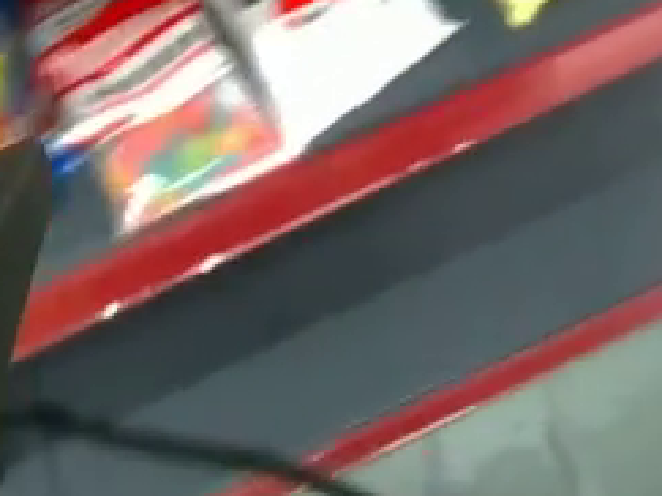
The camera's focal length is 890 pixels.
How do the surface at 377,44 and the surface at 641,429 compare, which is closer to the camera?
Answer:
The surface at 377,44.
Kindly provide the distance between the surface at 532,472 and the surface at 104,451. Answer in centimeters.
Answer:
Around 45.5 cm.
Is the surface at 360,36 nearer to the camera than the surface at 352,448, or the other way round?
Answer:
The surface at 360,36.
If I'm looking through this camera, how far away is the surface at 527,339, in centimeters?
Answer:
Around 93.8 cm.
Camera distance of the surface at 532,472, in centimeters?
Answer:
Around 97.7 cm.
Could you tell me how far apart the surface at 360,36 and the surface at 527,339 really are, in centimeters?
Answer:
Around 44.2 cm.
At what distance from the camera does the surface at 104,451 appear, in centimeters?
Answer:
Around 95.8 cm.
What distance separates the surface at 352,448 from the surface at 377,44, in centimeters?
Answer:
Around 48.0 cm.
